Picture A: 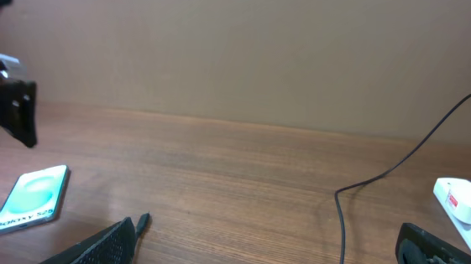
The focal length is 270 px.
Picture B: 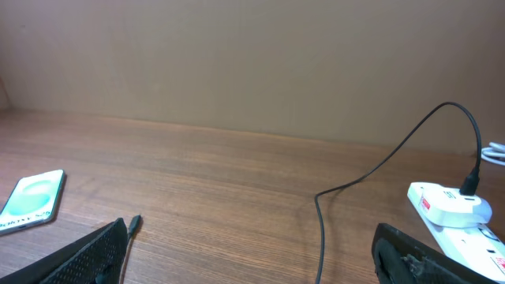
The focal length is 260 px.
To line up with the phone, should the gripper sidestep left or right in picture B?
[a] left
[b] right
a
